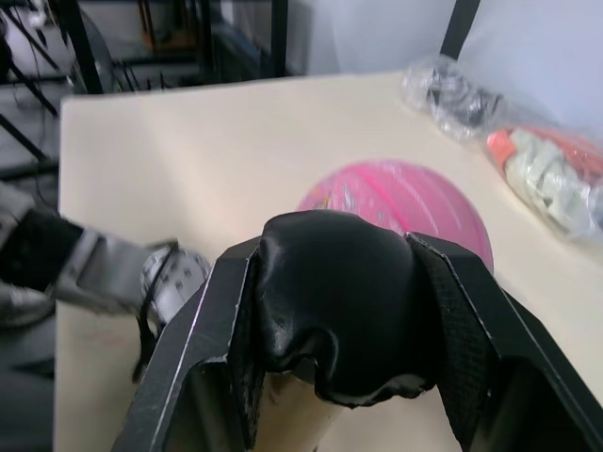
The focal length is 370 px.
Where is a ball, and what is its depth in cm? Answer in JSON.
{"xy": [400, 197], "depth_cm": 26.5}
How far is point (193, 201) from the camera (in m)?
0.503
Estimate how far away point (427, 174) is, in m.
0.289
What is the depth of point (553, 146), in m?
0.580
